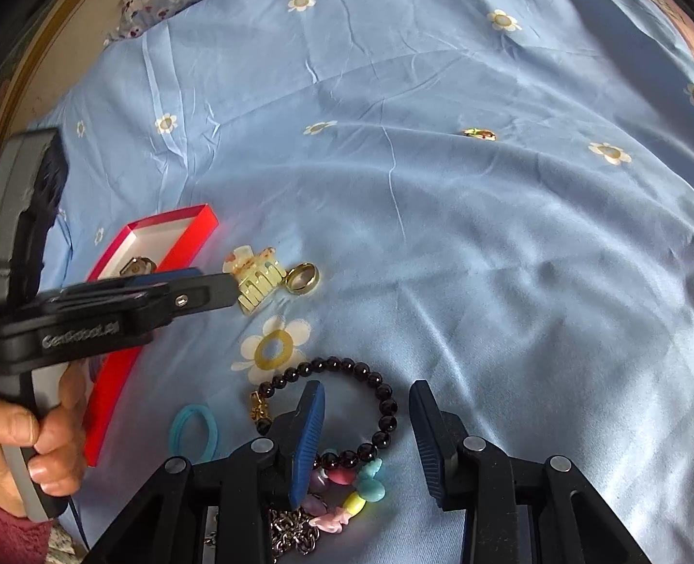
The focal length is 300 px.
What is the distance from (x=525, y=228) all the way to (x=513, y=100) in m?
0.25

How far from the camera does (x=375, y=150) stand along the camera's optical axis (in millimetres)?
256

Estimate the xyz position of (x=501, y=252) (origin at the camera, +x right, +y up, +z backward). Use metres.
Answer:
(0.084, 0.018, -0.148)

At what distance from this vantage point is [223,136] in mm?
436

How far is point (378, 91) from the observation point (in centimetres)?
34.5

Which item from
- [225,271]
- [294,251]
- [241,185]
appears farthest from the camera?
[241,185]

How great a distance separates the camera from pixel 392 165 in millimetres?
230

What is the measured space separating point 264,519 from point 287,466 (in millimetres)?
19

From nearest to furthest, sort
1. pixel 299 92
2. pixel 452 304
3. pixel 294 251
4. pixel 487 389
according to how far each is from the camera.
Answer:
1. pixel 487 389
2. pixel 452 304
3. pixel 294 251
4. pixel 299 92

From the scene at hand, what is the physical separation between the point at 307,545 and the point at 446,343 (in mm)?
106

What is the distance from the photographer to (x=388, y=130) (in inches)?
10.54

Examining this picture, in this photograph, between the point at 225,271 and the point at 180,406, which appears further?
the point at 225,271

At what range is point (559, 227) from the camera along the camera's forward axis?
5.49 inches

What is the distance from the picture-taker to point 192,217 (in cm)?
31.0

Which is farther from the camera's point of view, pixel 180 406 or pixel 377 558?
pixel 180 406

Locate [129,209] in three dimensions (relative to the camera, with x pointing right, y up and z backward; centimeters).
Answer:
(-46.0, 16.6, -49.5)

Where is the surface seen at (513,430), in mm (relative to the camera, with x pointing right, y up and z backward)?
(62, -54, -88)

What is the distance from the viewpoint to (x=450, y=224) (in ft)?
0.56

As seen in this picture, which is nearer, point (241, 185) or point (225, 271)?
point (225, 271)

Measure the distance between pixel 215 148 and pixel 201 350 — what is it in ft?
1.32

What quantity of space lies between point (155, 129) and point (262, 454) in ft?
1.98

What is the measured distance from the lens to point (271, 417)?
131 mm

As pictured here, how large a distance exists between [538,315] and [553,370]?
0.095ft
